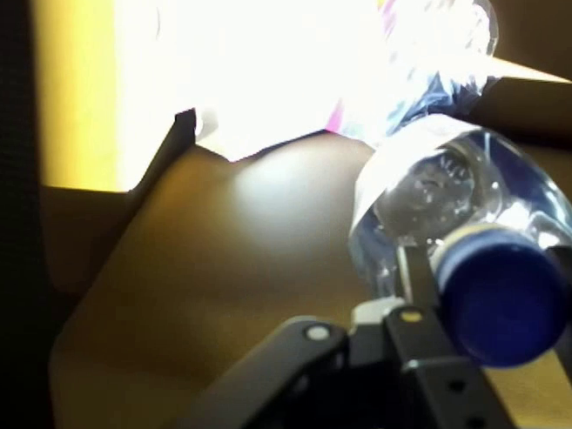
Judging by eye, the spot at (111, 191) is 0.657 m from the camera.
The vector from the spot at (500, 207) to the spot at (544, 390) has a length of 0.352 m.
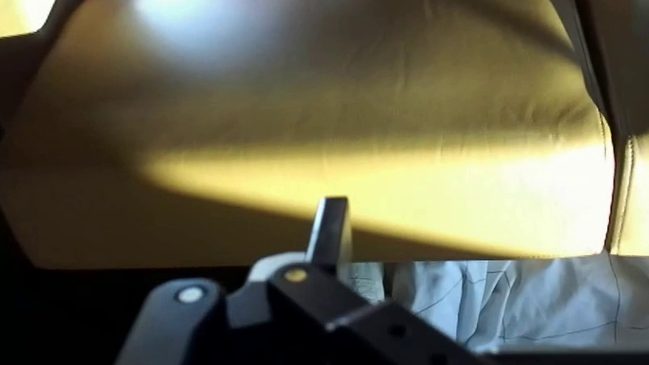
Judging by eye, the spot at (201, 73) is 0.604 m from the camera.
The vector from the spot at (440, 91) to the spot at (14, 155) has a length of 0.410 m.
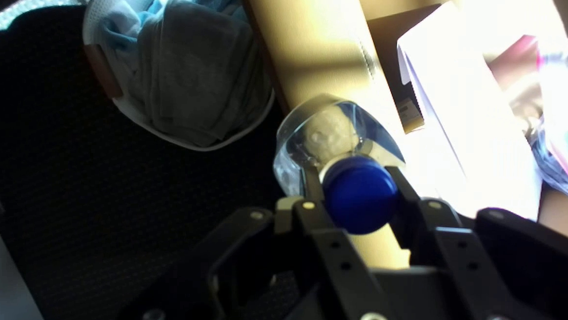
Judging by eye, the spot at (80, 241) is 0.994 m from the camera.
The vector from the spot at (334, 246) to the spot at (530, 48) has a length of 0.548 m.
